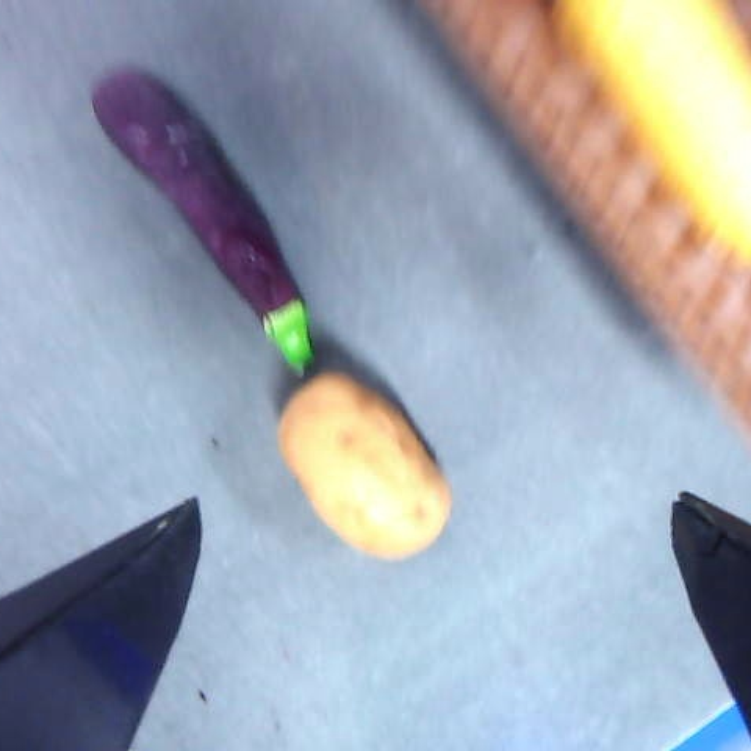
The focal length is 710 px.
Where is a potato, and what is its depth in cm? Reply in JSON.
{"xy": [373, 484], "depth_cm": 31.4}
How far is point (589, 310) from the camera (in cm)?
38.4
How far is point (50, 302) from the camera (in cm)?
36.8
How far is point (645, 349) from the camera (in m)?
0.384
